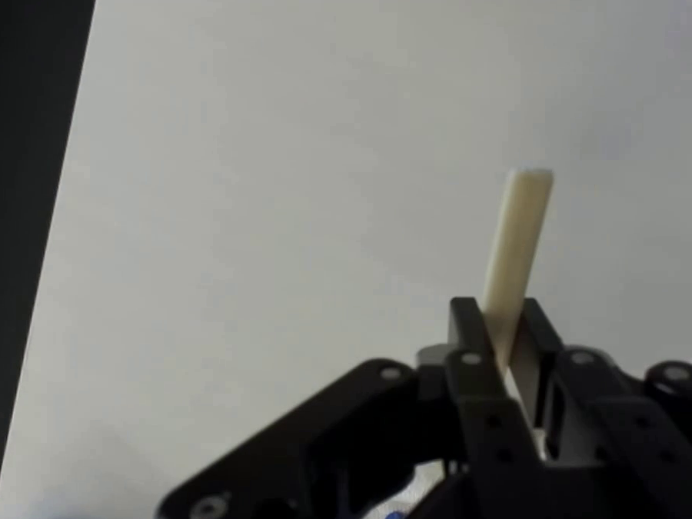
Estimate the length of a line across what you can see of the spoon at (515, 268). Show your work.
True size ~ 1.1 cm
Endpoints: (489, 262), (530, 272)
Size in the image = sqrt((530 - 489)**2 + (272 - 262)**2) = 42 px
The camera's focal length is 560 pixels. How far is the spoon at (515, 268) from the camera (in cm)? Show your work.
Depth = focal length * true size / size in the image = 560 * 1.1 / 42 = 14.7 cm
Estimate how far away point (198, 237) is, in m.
0.232
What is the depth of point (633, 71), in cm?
18.8
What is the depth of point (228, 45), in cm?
21.5
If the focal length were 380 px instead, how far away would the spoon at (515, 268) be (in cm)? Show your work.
Depth = focal length * true size / size in the image = 380 * 1.1 / 42 = 10.0 cm
